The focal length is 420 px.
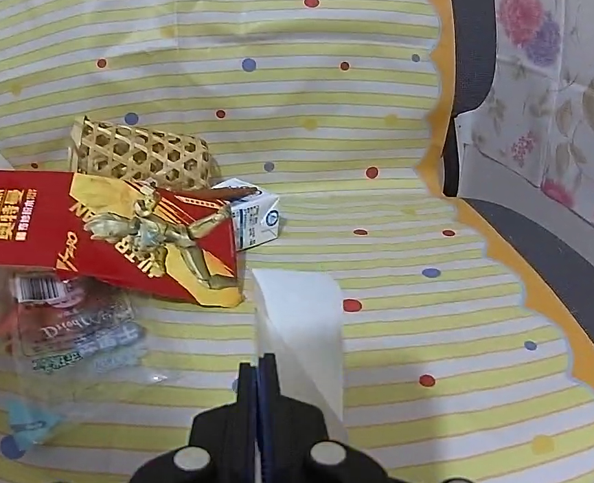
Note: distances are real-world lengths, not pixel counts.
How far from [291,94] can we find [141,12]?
17.9 cm

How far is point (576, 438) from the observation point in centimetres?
17.2

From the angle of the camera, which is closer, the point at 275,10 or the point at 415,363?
the point at 415,363

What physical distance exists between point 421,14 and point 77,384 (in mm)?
456

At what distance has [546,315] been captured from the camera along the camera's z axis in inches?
10.00

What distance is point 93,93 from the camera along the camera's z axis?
382mm

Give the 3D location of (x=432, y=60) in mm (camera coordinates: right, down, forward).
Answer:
(149, -195, 413)

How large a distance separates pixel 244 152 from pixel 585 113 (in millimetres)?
475

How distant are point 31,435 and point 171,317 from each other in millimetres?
115

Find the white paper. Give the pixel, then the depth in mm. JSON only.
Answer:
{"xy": [306, 331], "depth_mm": 127}

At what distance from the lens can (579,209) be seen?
52.2cm

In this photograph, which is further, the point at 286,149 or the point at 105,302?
the point at 286,149

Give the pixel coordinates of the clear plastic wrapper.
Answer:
(73, 338)

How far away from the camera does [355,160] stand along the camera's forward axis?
1.557ft

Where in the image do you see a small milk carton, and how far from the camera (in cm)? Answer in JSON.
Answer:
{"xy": [255, 214], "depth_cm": 33.8}

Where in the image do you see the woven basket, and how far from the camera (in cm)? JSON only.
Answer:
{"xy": [141, 152], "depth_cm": 36.3}

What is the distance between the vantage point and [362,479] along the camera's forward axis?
7.2 centimetres

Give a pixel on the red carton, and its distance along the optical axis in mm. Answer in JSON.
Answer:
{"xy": [100, 242], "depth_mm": 239}

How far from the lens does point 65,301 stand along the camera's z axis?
0.234m

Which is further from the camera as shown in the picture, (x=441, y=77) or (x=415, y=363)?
(x=441, y=77)

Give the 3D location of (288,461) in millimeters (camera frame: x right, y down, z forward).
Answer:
(-1, 45, 79)

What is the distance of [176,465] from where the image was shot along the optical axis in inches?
2.82
